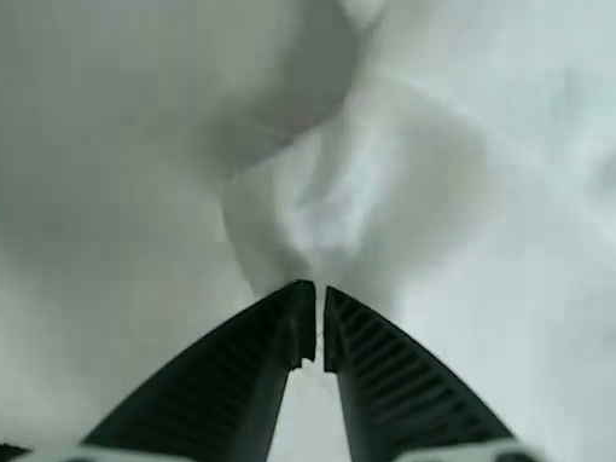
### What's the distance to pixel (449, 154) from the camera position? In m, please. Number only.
0.117

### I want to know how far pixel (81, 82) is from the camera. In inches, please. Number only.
4.5

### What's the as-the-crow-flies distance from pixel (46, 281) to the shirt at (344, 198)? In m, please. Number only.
0.079

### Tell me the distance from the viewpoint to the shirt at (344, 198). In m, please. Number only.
0.124

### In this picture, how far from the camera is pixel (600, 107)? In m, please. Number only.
0.106

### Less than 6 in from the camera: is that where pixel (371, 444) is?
yes

